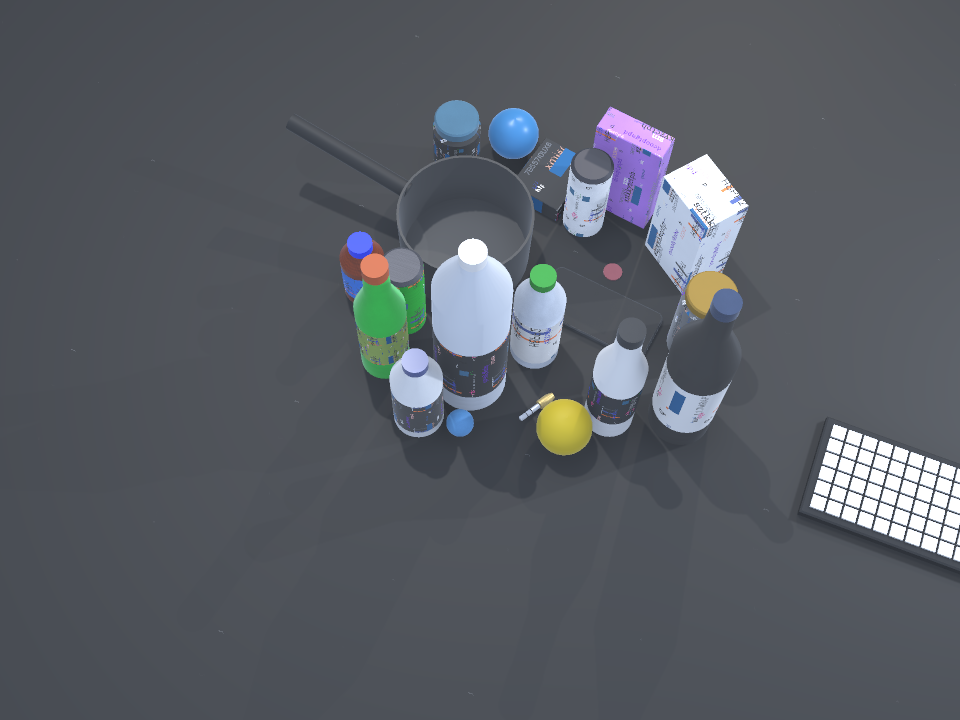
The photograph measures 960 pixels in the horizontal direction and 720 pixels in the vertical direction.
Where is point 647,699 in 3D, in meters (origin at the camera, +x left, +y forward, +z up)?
(-0.185, 1.358, -0.375)

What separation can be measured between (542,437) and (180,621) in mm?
462

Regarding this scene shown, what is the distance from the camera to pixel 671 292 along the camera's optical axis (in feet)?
5.163

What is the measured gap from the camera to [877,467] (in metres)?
1.459

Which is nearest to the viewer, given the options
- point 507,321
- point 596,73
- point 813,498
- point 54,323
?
point 507,321

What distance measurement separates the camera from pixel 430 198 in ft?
5.244

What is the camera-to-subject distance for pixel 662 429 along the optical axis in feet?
4.812

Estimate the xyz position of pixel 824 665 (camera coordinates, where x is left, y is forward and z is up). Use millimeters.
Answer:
(-386, 1377, -343)

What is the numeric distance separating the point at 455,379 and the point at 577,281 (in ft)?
0.799

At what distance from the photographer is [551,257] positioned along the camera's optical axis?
5.224ft

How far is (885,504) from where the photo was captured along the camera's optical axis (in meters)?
1.440

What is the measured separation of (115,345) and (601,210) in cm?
63.2

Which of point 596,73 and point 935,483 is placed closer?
point 935,483

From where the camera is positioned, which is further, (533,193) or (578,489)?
(533,193)

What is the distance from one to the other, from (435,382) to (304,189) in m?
0.395

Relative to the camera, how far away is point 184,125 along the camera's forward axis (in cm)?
167.0

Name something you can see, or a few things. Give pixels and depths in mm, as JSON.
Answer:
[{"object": "pot", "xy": [447, 204], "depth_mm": 1619}, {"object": "bottle", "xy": [537, 318], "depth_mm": 1406}]

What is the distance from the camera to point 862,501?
4.739ft
